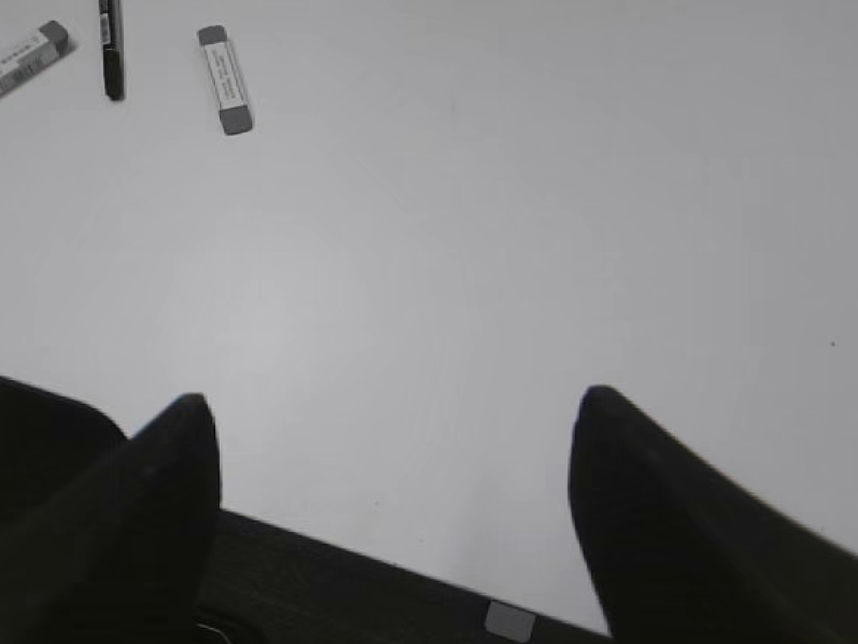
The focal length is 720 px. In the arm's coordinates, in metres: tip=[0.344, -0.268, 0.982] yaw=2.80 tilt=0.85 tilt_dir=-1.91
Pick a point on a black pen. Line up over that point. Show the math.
Black pen: pixel (111, 36)
Where the gripper would land: (393, 550)
Error right in the picture ~ -0.150 m
Error up in the picture ~ 0.265 m
Picture right, in the arm's axes = (cos(yaw), sin(yaw)) = (cos(2.80), sin(2.80)) = (-0.942, 0.335)
Picture up, in the arm's axes = (-sin(yaw), cos(yaw)) = (-0.335, -0.942)
Move = error right * picture right + error up * picture up = -0.150 * (-0.942, 0.335) + 0.265 * (-0.335, -0.942) = (0.053, -0.300) m
New position = tip + move = (0.344, -0.268) + (0.053, -0.300) = (0.397, -0.568) m
Distance to move = sqrt(0.053**2 + (-0.300)**2) = 0.305 m
Lined up already (within 0.02 m)? 0.305 >= 0.02, so no
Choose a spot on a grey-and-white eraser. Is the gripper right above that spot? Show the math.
Grey-and-white eraser: pixel (25, 58)
Where the gripper would land: (393, 550)
Error right in the picture ~ -0.192 m
Error up in the picture ~ 0.247 m
Picture right, in the arm's axes = (cos(yaw), sin(yaw)) = (cos(2.80), sin(2.80)) = (-0.942, 0.335)
Picture up, in the arm's axes = (-sin(yaw), cos(yaw)) = (-0.335, -0.942)
Move = error right * picture right + error up * picture up = -0.192 * (-0.942, 0.335) + 0.247 * (-0.335, -0.942) = (0.098, -0.297) m
New position = tip + move = (0.344, -0.268) + (0.098, -0.297) = (0.442, -0.565) m
Distance to move = sqrt(0.098**2 + (-0.297)**2) = 0.313 m
Lined up (within 0.02 m)? 0.313 >= 0.02, so no
